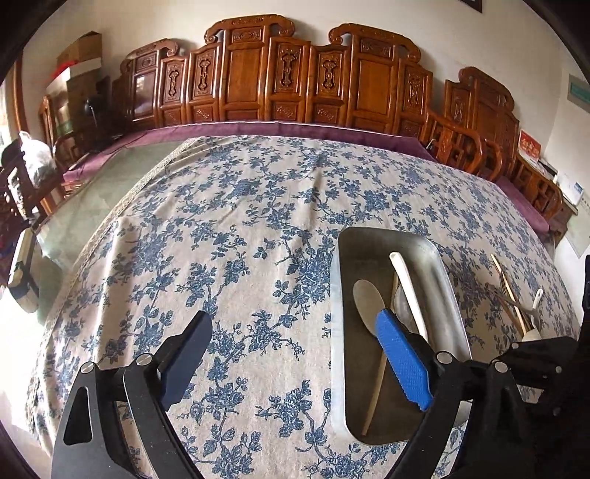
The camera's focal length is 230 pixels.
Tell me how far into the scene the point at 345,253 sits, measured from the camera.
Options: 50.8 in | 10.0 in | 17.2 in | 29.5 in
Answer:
10.0 in
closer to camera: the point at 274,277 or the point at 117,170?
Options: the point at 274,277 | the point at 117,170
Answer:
the point at 274,277
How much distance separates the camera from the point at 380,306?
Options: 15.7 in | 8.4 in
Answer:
8.4 in
